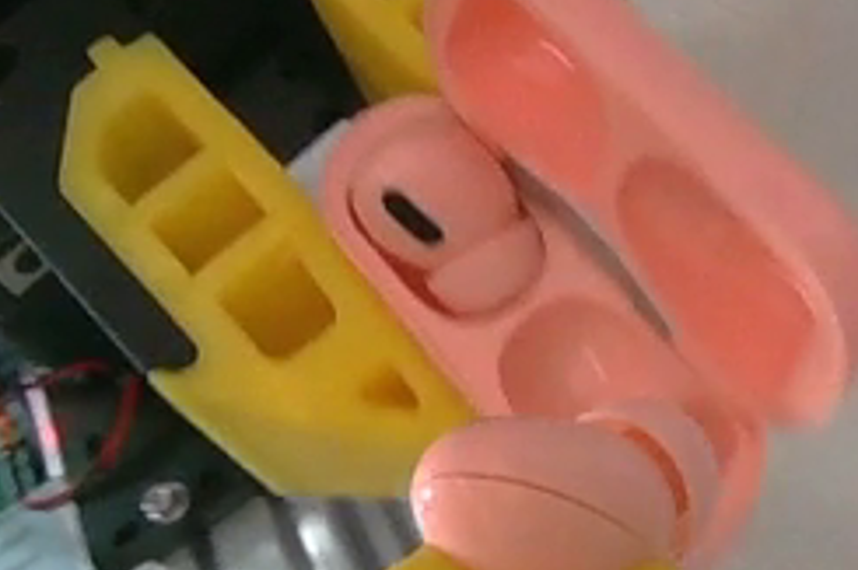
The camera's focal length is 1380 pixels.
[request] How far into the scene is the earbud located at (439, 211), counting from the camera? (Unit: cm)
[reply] 14.0 centimetres
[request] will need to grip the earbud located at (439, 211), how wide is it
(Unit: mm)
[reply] 21 millimetres
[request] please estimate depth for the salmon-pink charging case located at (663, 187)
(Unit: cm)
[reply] 13.1 centimetres
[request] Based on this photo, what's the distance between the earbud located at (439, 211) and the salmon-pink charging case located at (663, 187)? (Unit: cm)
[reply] 2.4 centimetres
